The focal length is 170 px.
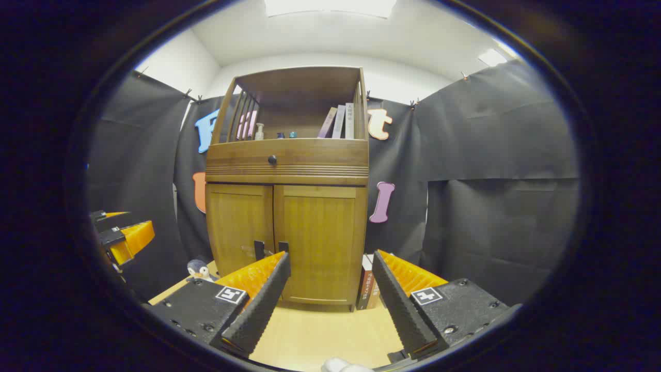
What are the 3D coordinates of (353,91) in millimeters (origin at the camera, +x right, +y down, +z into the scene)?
(115, -583, 716)

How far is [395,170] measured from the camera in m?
1.076

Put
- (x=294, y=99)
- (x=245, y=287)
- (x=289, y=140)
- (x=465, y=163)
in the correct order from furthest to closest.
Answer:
(x=294, y=99)
(x=465, y=163)
(x=289, y=140)
(x=245, y=287)

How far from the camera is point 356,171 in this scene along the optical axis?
0.468m

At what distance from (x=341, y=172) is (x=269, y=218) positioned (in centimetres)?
26.8

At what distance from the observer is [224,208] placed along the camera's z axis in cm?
47.0

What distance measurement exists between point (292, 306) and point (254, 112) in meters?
1.183

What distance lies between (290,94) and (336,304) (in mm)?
1153

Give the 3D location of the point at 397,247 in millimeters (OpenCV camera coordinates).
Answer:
(486, 477, 1082)

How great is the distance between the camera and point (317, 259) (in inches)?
18.91

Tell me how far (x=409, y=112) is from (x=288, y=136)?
38.75 inches

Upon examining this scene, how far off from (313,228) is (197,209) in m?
0.917

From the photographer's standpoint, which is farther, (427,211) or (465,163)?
(427,211)

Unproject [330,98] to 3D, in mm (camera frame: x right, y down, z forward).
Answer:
(-3, -585, 804)

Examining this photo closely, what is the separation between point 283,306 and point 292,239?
425 millimetres

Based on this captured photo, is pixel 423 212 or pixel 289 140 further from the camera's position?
pixel 423 212

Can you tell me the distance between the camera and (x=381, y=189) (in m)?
1.058

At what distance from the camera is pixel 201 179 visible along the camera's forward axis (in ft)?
2.692

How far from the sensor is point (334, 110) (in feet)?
2.295

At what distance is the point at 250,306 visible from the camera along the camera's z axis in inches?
2.47

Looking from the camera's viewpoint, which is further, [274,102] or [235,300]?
[274,102]

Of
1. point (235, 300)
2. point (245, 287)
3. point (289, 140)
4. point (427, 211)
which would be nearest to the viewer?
point (235, 300)

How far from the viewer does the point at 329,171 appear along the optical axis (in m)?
0.467
